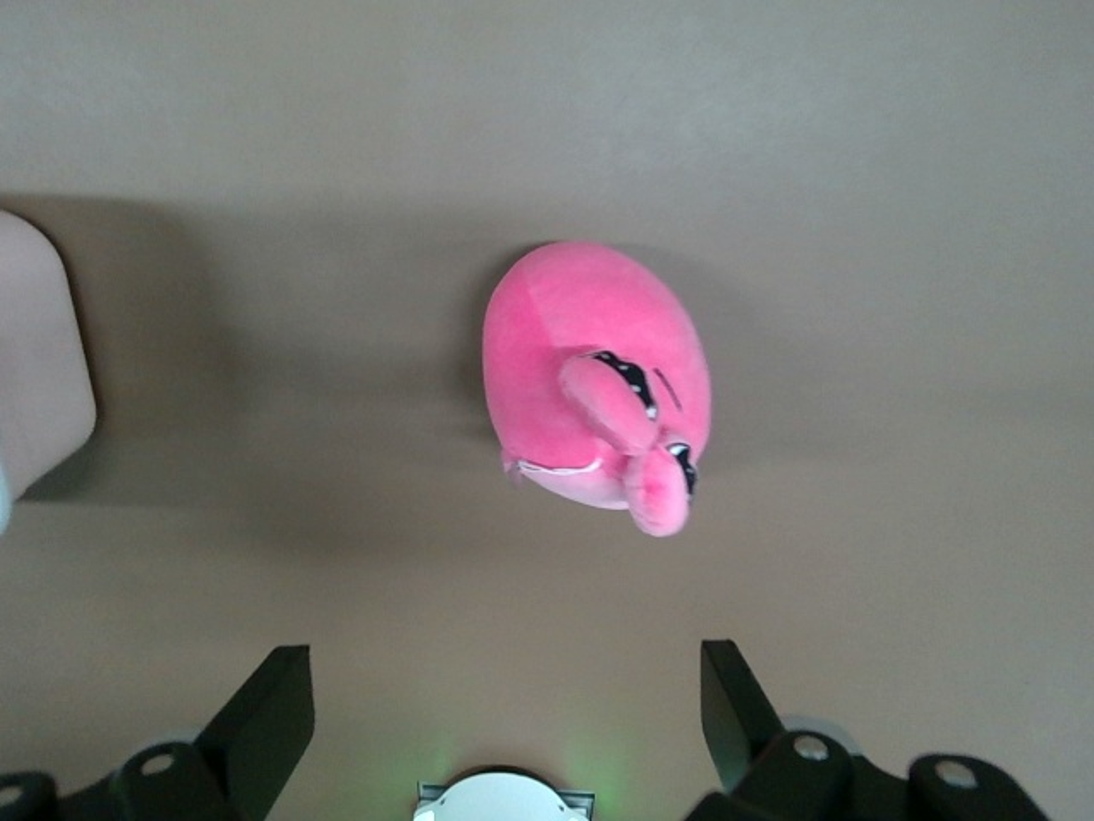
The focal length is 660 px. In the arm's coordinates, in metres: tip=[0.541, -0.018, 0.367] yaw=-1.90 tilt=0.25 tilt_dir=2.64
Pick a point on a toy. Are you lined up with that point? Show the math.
Toy: pixel (588, 389)
Going straight down, the gripper lands at: (545, 372)
Gap right in the image ≈ 0.024 m
Gap up in the image ≈ 0.007 m, after correcting for the viewing angle (in raw pixels, the point is below the landing spot)
Image right, in the arm's axes = (cos(yaw), sin(yaw)) = (cos(-1.90), sin(-1.90)) = (-0.323, -0.946)
Image up, in the arm's axes = (-sin(yaw), cos(yaw)) = (0.946, -0.323)
Move = gap right * image right + gap up * image up = 0.024 * (-0.323, -0.946) + 0.007 * (0.946, -0.323) = (-0.001, -0.025) m
Goal = tip + move = (0.541, -0.018) + (-0.001, -0.025) = (0.540, -0.043) m
Length of the move = sqrt((-0.001)^2 + (-0.025)^2) = 0.025 m
Lined up (within 0.02 m)? 0.025 >= 0.02, so no
